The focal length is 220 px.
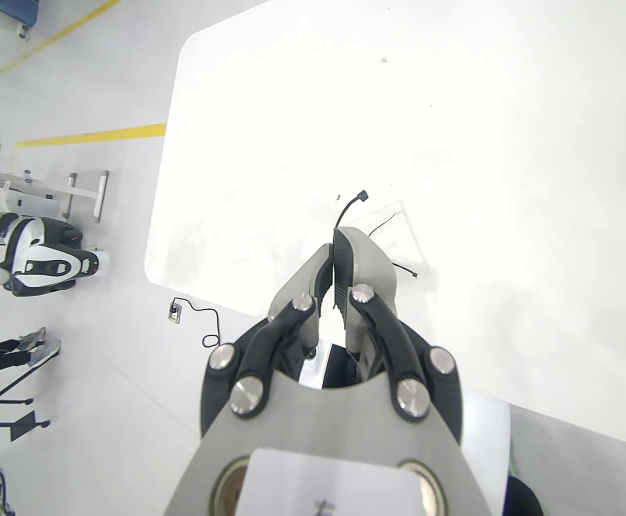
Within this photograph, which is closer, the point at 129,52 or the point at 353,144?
the point at 353,144

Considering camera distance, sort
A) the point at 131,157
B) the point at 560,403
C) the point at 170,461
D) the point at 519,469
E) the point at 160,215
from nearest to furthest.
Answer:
the point at 560,403
the point at 160,215
the point at 519,469
the point at 170,461
the point at 131,157

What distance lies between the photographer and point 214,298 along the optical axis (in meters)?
0.409

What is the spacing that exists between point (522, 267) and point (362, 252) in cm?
23.5

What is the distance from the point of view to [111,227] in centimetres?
190.5

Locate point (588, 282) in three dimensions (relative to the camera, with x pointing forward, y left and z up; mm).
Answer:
(212, -250, -40)

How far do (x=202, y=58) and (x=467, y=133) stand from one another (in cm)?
58.5

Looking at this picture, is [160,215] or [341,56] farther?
[160,215]

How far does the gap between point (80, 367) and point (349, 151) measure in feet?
10.030

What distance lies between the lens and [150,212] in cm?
170.2

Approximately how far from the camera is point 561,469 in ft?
2.256

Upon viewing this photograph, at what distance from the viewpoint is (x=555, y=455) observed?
69.6 cm

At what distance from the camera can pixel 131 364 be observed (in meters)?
1.644

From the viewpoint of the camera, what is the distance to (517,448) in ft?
2.422

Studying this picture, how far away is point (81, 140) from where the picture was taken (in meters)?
2.261

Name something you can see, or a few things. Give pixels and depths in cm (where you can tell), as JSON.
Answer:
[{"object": "floor socket", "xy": [174, 310], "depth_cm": 150.4}, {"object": "black zip tie", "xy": [363, 196]}]

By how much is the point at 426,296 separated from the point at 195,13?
8.424ft

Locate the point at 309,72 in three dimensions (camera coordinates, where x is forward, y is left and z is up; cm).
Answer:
(37.1, 3.8, 28.8)
